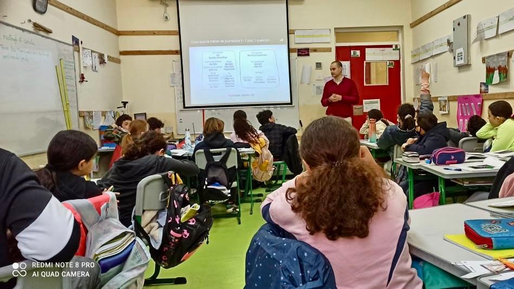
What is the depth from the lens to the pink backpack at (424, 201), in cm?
327.1
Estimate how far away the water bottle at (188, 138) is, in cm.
543.0
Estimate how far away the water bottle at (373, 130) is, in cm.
548.8
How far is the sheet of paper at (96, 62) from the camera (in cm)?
585.2
